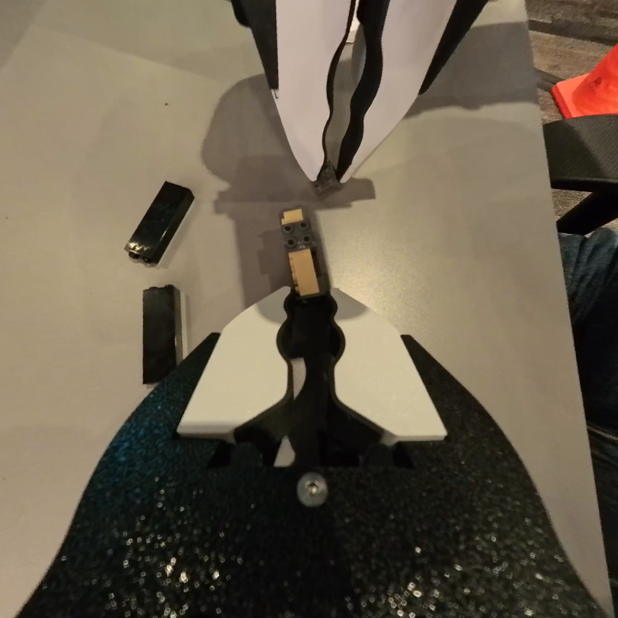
### I need to know if pixel (341,343) is closer than 40 millimeters to the camera. (yes/no)
no

### How far is pixel (316,114) from me, looking through this camera? Use millimeters. Tell me briefly.
Approximately 119 millimeters.

### Give me the depth of pixel (131,402). Use millimeters. Tell me briefly.
Estimated at 127 millimeters.

### Work out how far pixel (185,208) is from the camera's viewpoint. Use millimeters. Tell me briefly.
Close to 154 millimeters.

